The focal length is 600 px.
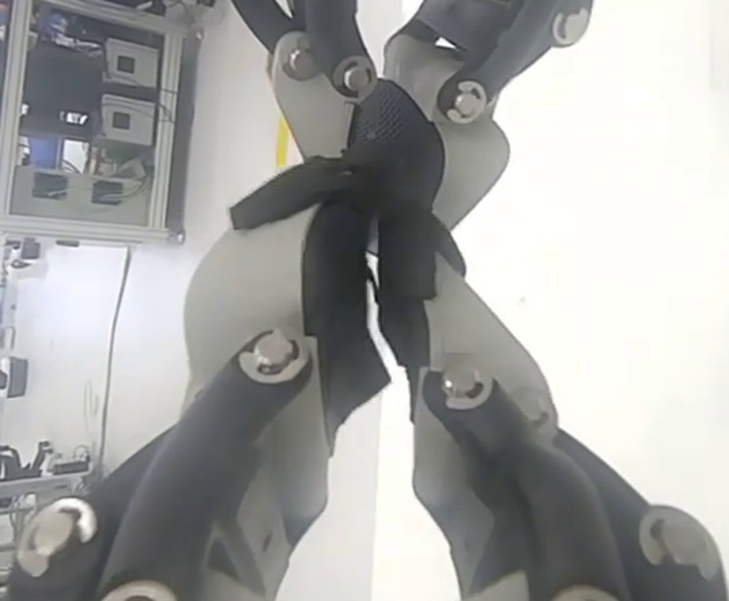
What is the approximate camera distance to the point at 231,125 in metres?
2.73

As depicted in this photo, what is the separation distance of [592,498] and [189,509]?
0.163ft

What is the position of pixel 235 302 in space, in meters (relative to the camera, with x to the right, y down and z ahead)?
(-0.022, -0.001, 0.102)

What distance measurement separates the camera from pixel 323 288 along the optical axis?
0.348ft

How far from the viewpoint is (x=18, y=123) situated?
2.97 meters

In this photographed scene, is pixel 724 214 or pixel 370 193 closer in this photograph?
pixel 370 193

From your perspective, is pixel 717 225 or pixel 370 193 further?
pixel 717 225

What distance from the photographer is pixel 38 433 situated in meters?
5.50

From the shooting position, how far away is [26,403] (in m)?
5.63

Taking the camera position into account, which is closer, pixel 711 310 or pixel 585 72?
pixel 711 310

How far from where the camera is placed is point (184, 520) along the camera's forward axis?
0.252 feet

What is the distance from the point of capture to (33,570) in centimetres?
7.7

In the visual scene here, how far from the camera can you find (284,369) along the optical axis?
0.09 meters

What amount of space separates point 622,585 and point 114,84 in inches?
136.38

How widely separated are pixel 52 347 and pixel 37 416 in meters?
0.63

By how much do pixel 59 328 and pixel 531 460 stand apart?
19.460ft

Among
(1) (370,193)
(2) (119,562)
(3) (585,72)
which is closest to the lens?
(2) (119,562)

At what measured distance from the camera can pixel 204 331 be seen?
0.10m

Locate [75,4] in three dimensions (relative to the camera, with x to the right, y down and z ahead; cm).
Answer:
(-142.5, -146.8, 281.4)

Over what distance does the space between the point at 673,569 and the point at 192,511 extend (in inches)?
2.24

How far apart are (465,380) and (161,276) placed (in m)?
3.62

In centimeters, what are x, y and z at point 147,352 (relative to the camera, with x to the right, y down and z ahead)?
(-128.6, 27.4, 364.7)

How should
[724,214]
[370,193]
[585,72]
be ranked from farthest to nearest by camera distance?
[585,72] > [724,214] > [370,193]
